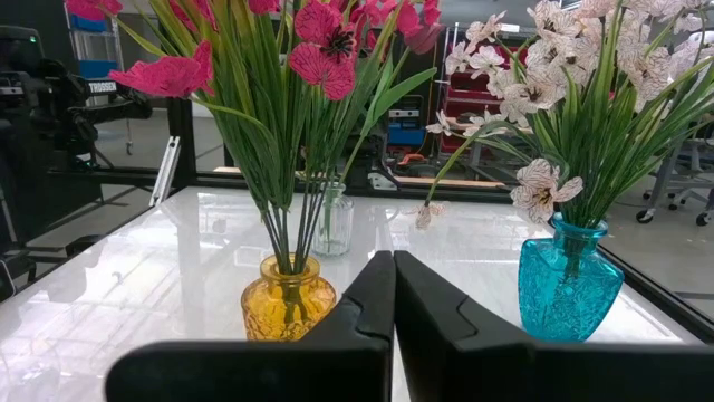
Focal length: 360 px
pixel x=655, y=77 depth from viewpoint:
0.228 m.
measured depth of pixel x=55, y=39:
2.308 m.
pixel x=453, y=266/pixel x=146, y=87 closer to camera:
Pixel x=146, y=87.
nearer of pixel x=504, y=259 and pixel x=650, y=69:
Pixel x=650, y=69.
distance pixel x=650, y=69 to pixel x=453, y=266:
0.327 m.
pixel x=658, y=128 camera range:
0.268 m.
